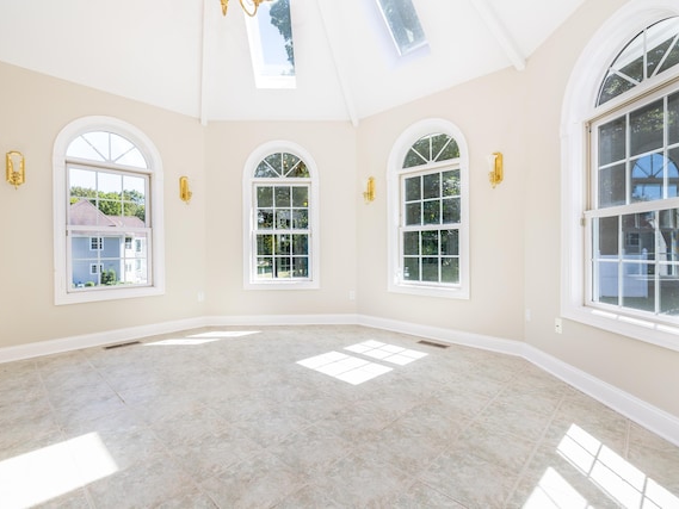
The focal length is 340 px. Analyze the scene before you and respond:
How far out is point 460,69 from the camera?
365 cm

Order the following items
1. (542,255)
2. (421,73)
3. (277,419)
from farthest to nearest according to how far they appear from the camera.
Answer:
(421,73), (542,255), (277,419)

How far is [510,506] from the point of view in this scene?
139 cm

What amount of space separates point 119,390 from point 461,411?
8.41 ft

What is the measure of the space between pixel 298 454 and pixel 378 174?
357 centimetres

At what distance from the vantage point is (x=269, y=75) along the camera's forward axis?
465 centimetres

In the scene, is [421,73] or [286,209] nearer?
[421,73]

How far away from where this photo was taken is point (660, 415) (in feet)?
6.33

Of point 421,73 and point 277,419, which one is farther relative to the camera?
point 421,73

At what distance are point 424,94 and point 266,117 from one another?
2.16m

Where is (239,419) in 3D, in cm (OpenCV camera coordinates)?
(-64, 106, 220)

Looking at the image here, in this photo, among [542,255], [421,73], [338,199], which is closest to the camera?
[542,255]

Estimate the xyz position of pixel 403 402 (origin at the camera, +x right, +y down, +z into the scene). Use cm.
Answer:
(46, 105, 237)

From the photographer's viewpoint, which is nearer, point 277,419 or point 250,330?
point 277,419

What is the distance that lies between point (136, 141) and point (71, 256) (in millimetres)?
1574

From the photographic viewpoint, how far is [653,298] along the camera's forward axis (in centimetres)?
215

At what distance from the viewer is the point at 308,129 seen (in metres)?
4.78

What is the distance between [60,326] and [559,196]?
517 centimetres

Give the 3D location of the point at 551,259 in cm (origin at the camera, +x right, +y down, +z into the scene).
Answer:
(192, 4, 295)

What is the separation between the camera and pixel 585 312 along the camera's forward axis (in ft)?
8.42

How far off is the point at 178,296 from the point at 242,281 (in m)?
0.84

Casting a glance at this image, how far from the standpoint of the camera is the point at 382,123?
4.51 metres

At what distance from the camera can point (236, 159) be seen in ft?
15.8
